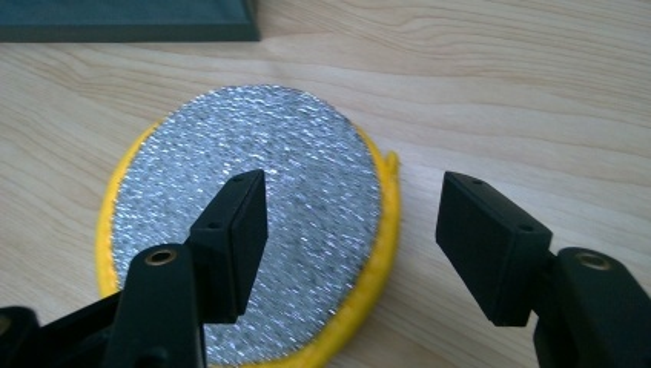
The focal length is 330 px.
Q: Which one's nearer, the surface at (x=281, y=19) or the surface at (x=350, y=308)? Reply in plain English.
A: The closer one is the surface at (x=350, y=308).
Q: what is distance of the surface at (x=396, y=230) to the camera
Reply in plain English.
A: 0.123 metres from the camera.
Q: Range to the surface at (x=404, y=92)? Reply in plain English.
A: I'd estimate 0.167 metres.
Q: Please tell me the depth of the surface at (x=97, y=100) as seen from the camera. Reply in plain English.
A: Approximately 0.181 metres.
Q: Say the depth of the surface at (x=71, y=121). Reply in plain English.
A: 0.178 metres from the camera.
